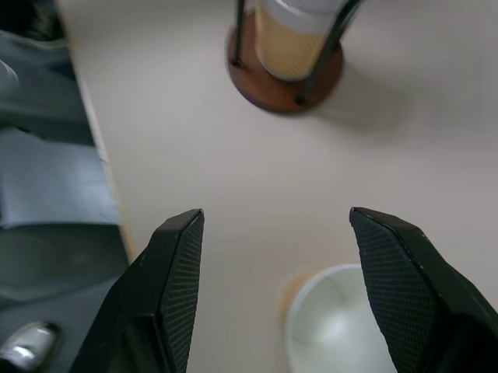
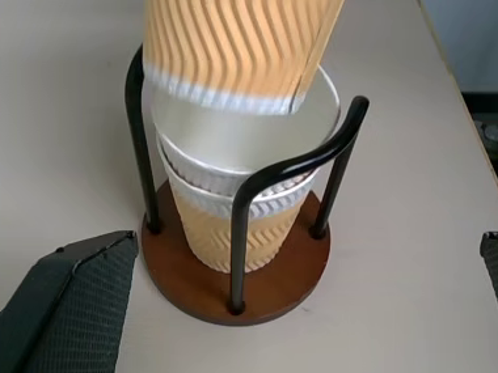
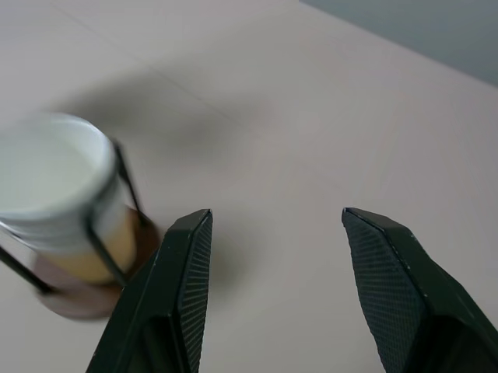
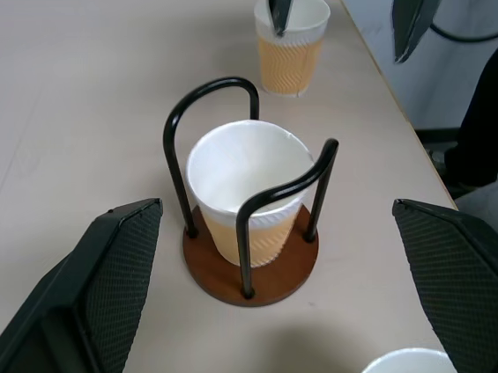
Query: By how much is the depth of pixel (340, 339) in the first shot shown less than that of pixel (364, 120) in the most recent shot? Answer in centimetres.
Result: 12.2 centimetres
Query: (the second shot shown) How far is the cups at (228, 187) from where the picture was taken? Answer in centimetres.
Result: 19.5 centimetres
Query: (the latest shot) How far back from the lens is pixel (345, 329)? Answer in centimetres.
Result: 24.0 centimetres
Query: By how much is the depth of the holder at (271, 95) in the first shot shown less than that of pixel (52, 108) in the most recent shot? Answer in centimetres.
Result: 9.6 centimetres
